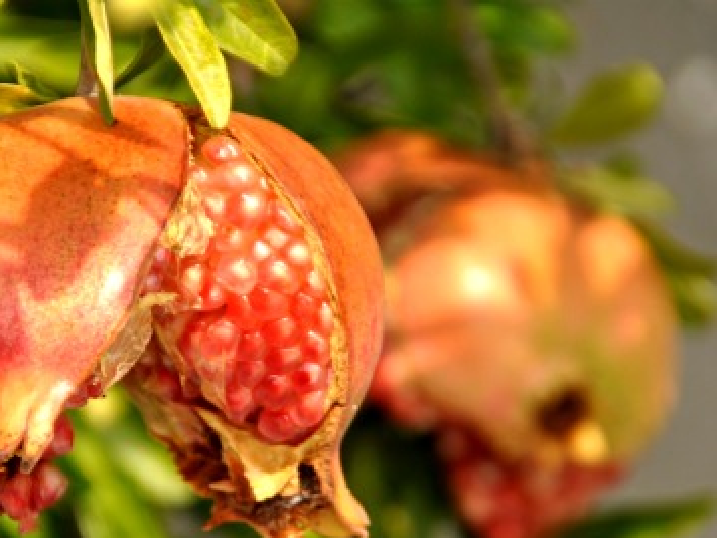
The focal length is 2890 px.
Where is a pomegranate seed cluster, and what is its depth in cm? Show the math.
Pixel: (248, 305)
Edge pixels: (216, 136), (272, 442)
Span in the image = √((272 − 216)² + (442 − 136)²) = 311 px
Actual span ≈ 6.3 cm
Depth = focal length × actual span / span in the image = 2890 × 6.3 / 311 = 58.5 cm
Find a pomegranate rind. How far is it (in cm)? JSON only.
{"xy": [7, 275], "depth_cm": 53.1}
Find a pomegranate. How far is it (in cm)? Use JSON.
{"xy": [127, 303], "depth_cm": 53.8}
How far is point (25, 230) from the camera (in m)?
0.534
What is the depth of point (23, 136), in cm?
55.2
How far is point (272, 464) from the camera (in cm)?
59.0
